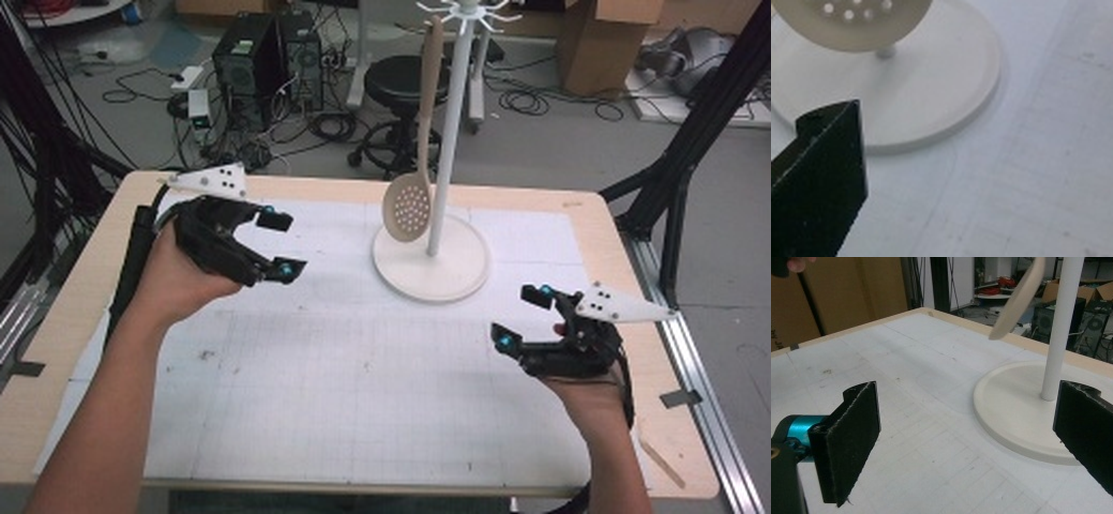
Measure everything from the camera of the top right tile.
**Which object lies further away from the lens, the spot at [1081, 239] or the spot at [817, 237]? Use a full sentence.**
Of the pair the spot at [1081, 239] and the spot at [817, 237], the one farther out is the spot at [1081, 239].

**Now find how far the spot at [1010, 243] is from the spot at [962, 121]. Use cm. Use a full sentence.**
As the crow flies, the spot at [962, 121] to the spot at [1010, 243] is 10.3 cm.

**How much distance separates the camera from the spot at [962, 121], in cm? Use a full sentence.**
The camera sees the spot at [962, 121] at a depth of 35.8 cm.

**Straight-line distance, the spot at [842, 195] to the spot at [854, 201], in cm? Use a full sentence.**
The Euclidean distance from the spot at [842, 195] to the spot at [854, 201] measures 0.7 cm.

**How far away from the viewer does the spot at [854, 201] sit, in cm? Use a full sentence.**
The camera sees the spot at [854, 201] at a depth of 10.1 cm.

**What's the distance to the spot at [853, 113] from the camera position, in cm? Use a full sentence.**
Along the camera's viewing axis, the spot at [853, 113] is 9.8 cm out.

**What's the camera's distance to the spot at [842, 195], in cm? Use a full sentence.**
The spot at [842, 195] lies at roughly 9.5 cm from the camera.

